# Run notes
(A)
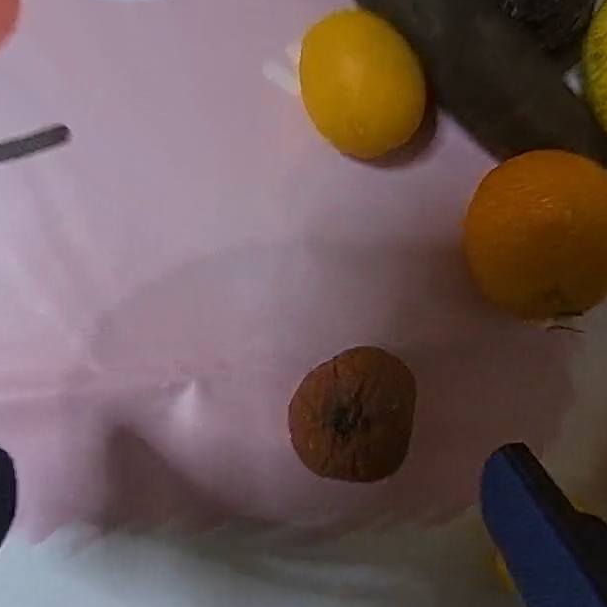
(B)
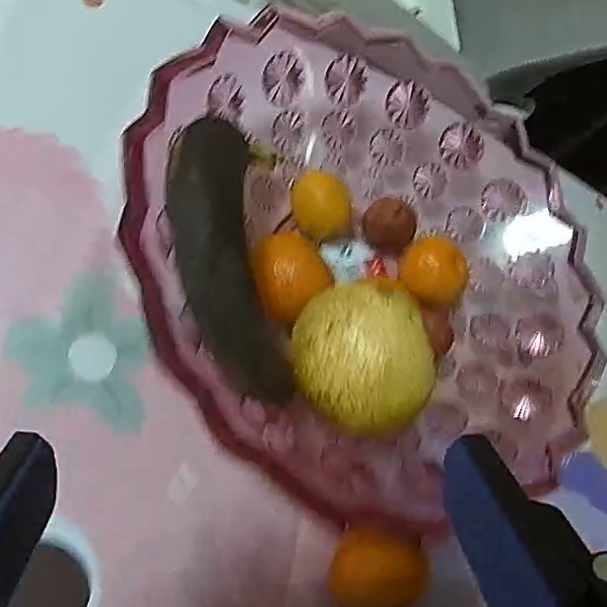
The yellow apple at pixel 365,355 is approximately 57 mm in width.
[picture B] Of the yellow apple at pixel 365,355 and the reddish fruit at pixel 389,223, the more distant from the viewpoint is the reddish fruit.
